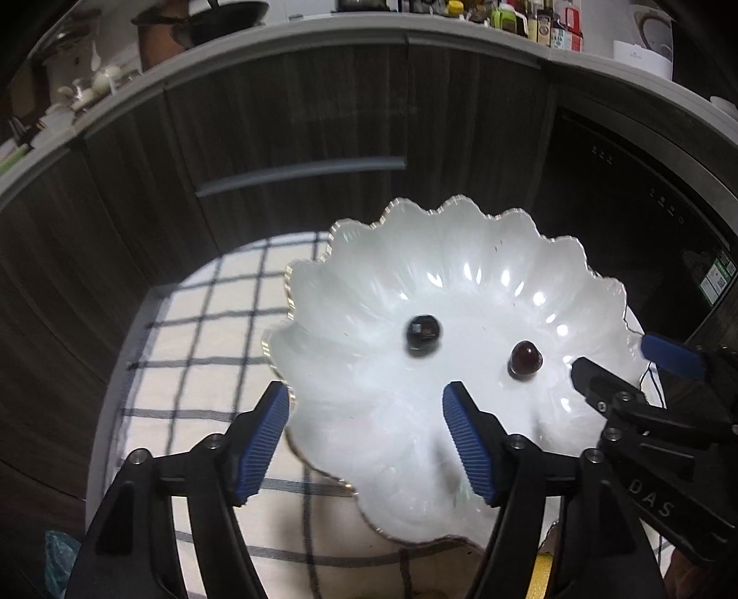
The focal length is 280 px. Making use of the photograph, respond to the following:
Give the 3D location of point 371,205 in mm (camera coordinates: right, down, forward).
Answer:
(16, -302, 750)

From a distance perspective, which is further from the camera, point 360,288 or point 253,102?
point 253,102

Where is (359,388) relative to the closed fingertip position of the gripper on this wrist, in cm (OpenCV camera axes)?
(-0.5, 2.0, 7.2)

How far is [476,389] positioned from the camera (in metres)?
0.201

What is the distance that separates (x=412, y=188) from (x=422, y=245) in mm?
535

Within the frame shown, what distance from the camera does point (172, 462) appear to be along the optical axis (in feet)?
0.206

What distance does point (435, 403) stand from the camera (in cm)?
19.6

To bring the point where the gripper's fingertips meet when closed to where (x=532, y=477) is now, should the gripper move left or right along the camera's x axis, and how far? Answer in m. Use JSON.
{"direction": "right", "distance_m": 0.044}

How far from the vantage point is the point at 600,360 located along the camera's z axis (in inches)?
7.00

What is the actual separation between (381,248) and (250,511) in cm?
24.0

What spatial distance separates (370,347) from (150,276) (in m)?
1.047

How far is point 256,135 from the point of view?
1.837 ft

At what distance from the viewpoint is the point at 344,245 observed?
0.766ft

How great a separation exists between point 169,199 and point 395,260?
2.547 ft

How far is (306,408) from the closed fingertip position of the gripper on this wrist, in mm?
45

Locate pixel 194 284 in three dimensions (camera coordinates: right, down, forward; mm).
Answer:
(-209, -36, 301)

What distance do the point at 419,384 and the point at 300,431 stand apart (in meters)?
0.105

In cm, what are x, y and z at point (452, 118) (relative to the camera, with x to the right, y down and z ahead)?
(21.3, -48.3, 55.6)

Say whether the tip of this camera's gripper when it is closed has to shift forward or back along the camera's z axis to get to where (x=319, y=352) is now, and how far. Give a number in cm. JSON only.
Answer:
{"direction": "forward", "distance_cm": 6.6}

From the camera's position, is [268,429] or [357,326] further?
[357,326]

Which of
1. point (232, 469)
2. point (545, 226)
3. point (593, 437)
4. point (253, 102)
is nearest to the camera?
point (232, 469)

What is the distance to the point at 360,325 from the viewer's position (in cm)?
23.5

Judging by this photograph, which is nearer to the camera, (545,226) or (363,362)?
(363,362)

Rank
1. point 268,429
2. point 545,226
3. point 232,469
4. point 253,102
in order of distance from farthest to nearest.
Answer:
1. point 545,226
2. point 253,102
3. point 268,429
4. point 232,469

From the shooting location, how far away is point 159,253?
0.778 meters

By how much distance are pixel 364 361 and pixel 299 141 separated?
2.017 feet

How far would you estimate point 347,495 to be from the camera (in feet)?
0.532
